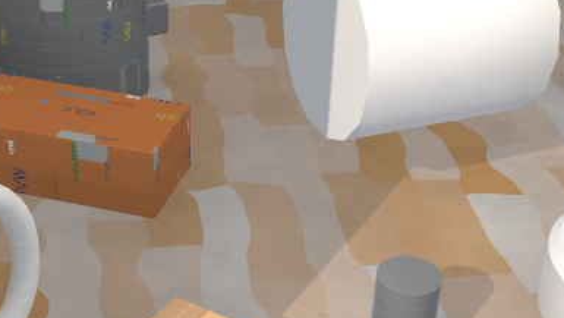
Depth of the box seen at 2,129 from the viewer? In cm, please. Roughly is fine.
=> 50 centimetres.
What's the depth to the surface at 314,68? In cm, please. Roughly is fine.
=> 43 centimetres.
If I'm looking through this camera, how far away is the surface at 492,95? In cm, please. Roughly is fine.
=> 42 centimetres.
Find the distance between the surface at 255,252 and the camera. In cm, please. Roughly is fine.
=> 48 centimetres.
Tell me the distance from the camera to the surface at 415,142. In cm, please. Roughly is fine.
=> 57 centimetres.
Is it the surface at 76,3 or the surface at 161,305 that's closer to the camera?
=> The surface at 161,305.
